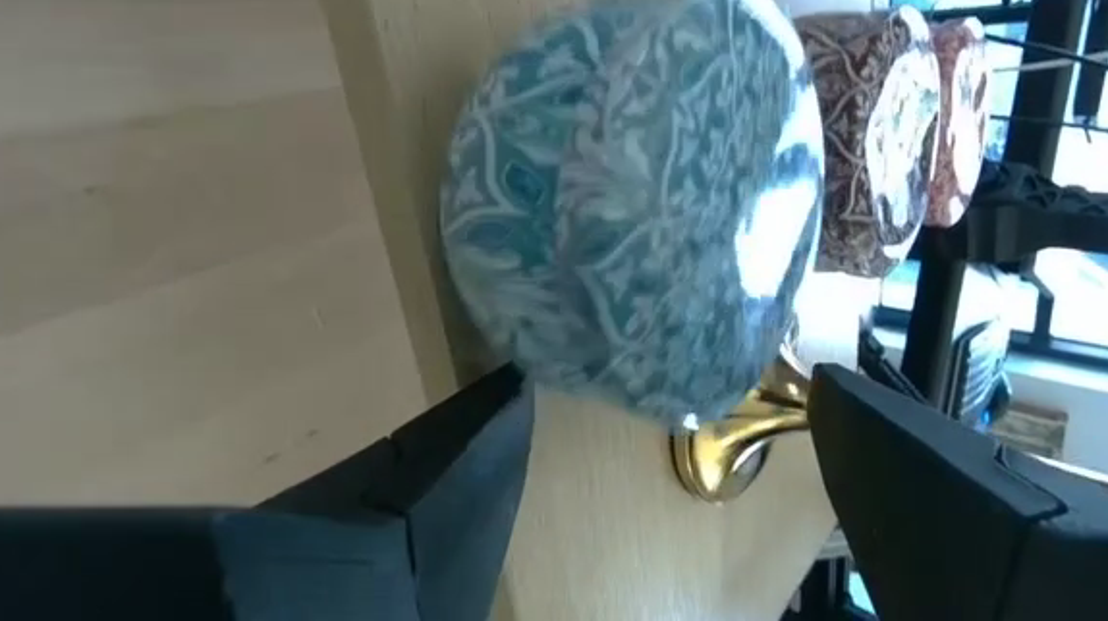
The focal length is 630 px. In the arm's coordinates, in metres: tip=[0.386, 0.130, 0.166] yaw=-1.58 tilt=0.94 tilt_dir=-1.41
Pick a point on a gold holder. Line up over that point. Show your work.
Gold holder: at (719, 454)
Where the gripper would land: (239, 274)
Error right in the image: about 0.052 m
Error up in the image: about -0.041 m
Image right, in the arm's axes = (cos(yaw), sin(yaw)) = (cos(-1.58), sin(-1.58)) = (-0.009, -1.000)
Image up, in the arm's axes = (-sin(yaw), cos(yaw)) = (1.000, -0.009)
Move = error right * image right + error up * image up = 0.052 * (-0.009, -1.000) + (-0.041) * (1.000, -0.009) = (-0.041, -0.052) m
Target = tip + move = (0.386, 0.130) + (-0.041, -0.052) = (0.345, 0.078) m
Length of the move = sqrt((-0.041)^2 + (-0.052)^2) = 0.066 m
Lined up before moving (within 0.02 m)? 0.066 >= 0.02, so no
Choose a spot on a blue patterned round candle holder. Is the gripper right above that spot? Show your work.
Blue patterned round candle holder: at (630, 197)
Where the gripper would land: (239, 274)
Error right in the image: about -0.025 m (measured in the arm's xy plane; from this camera angle, the point appears right of the landing spot)
Error up in the image: about 0.035 m
Image right, in the arm's axes = (cos(yaw), sin(yaw)) = (cos(-1.58), sin(-1.58)) = (-0.009, -1.000)
Image up, in the arm's axes = (-sin(yaw), cos(yaw)) = (1.000, -0.009)
Move = error right * image right + error up * image up = -0.025 * (-0.009, -1.000) + 0.035 * (1.000, -0.009) = (0.035, 0.025) m
Target = tip + move = (0.386, 0.130) + (0.035, 0.025) = (0.421, 0.155) m
Length of the move = sqrt(0.035^2 + 0.025^2) = 0.043 m
Lined up (within 0.02 m)? 0.043 >= 0.02, so no
